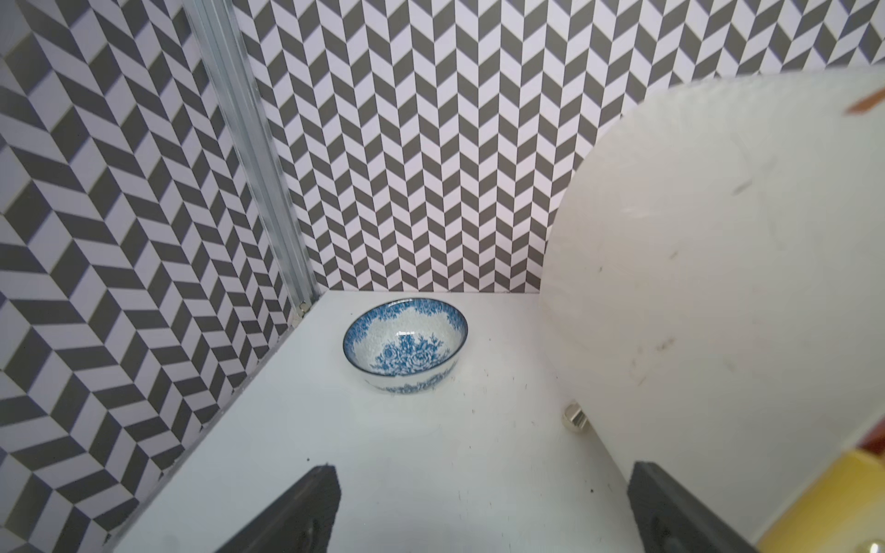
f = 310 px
Tell me the sideways distance I'd have to cover to line up with the blue-and-white floral ceramic bowl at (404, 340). 0.070 m left
In the direction the gripper is pointing, how far off is the blue-and-white floral ceramic bowl? about 0.228 m
